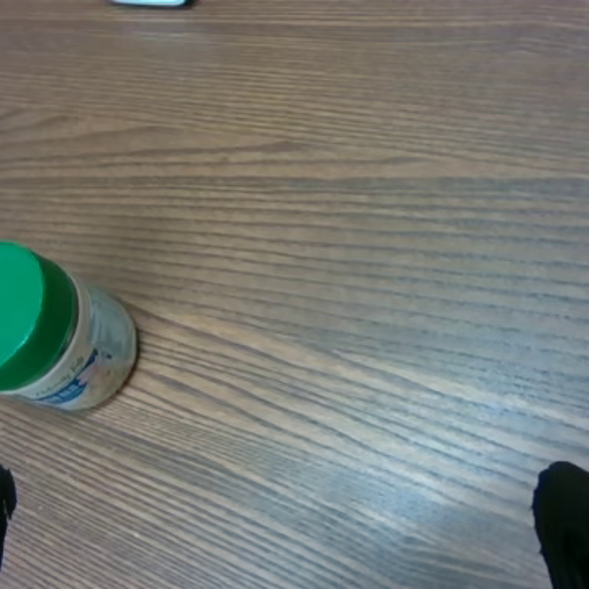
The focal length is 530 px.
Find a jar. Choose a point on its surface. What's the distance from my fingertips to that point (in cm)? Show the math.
Where the fingertips would meet: at (282, 487), depth ≈ 9.5 cm
Jar: at (28, 334), depth ≈ 22.1 cm
Ahead = object depth - fingertip depth = 22.1 - 9.5 = 12.6 cm
Right of the fingertips ≈ -10.6 cm
Down from the fingertips ≈ -1.7 cm
Distance = √(ahead² + right² + down²) = √(12.6² + (-10.6)² + (-1.7)²) = 16.6 cm
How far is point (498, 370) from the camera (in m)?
0.249
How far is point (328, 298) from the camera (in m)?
0.284
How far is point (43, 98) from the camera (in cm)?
40.5
